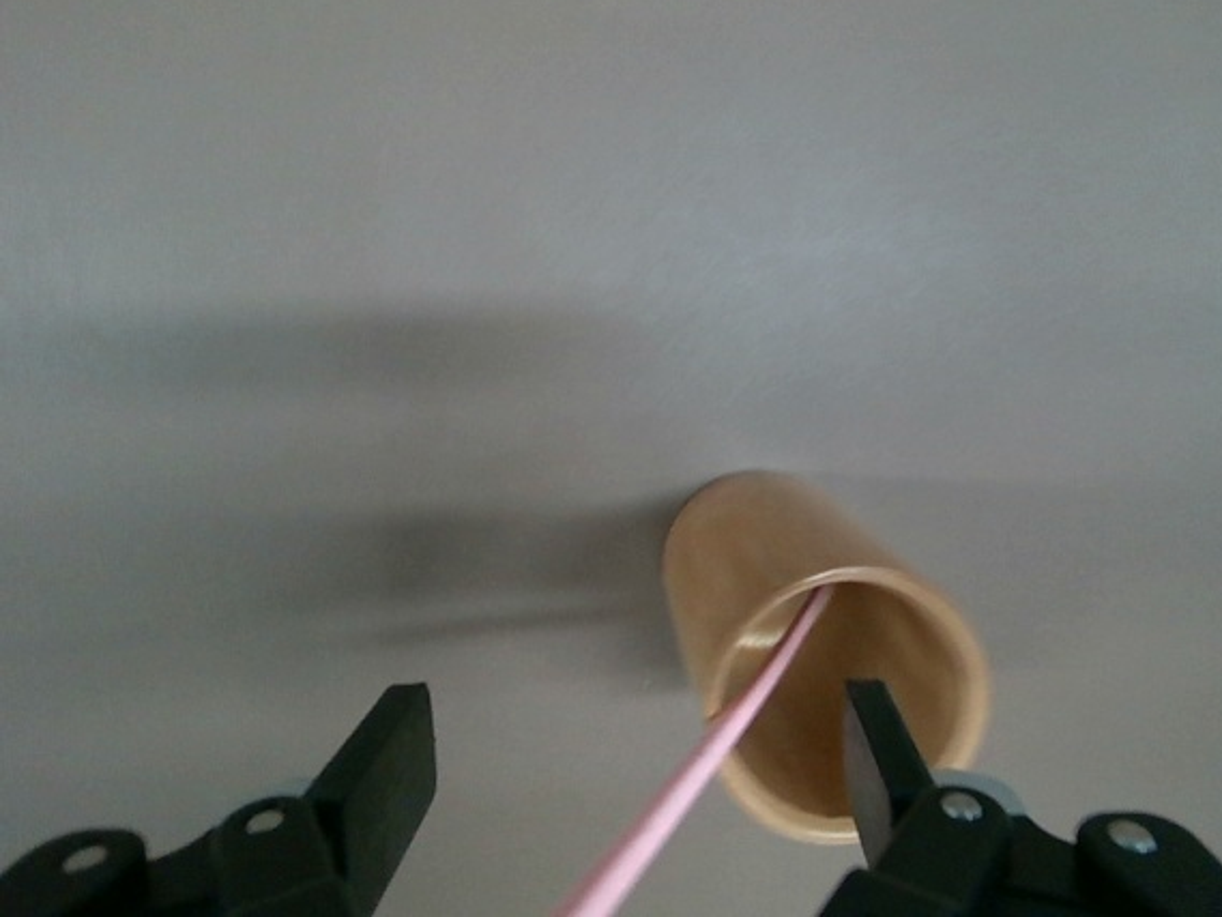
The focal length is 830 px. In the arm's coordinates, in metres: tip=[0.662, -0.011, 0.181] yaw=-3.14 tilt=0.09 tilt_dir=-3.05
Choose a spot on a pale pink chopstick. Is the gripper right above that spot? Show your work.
Pale pink chopstick: pixel (675, 799)
Spot straight below the gripper: (622, 505)
Error right in the image ≈ 0.007 m
Error up in the image ≈ -0.025 m
Image right, in the arm's axes = (cos(yaw), sin(yaw)) = (cos(-3.14), sin(-3.14)) = (-1.000, -0.002)
Image up, in the arm's axes = (-sin(yaw), cos(yaw)) = (0.002, -1.000)
Move = error right × image right + error up × image up = 0.007 × (-1.000, -0.002) + (-0.025) × (0.002, -1.000) = (-0.007, 0.025) m
New position = tip + move = (0.662, -0.011) + (-0.007, 0.025) = (0.655, 0.014) m
Distance to move = √((-0.007)² + 0.025²) = 0.026 m
Lined up (within 0.02 m)? 0.026 ≥ 0.02, so no
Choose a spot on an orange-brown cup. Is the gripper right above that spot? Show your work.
Orange-brown cup: pixel (757, 540)
Spot straight below the gripper: (622, 505)
Error right in the image ≈ 0.041 m
Error up in the image ≈ 0.006 m (measured in the arm's xy plane; from this camera angle, the point appears below the landing spot)
Image right, in the arm's axes = (cos(yaw), sin(yaw)) = (cos(-3.14), sin(-3.14)) = (-1.000, -0.002)
Image up, in the arm's axes = (-sin(yaw), cos(yaw)) = (0.002, -1.000)
Move = error right × image right + error up × image up = 0.041 × (-1.000, -0.002) + 0.006 × (0.002, -1.000) = (-0.041, -0.006) m
New position = tip + move = (0.662, -0.011) + (-0.041, -0.006) = (0.621, -0.017) m
Distance to move = √((-0.041)² + (-0.006)²) = 0.041 m
Lined up (within 0.02 m)? 0.041 ≥ 0.02, so no
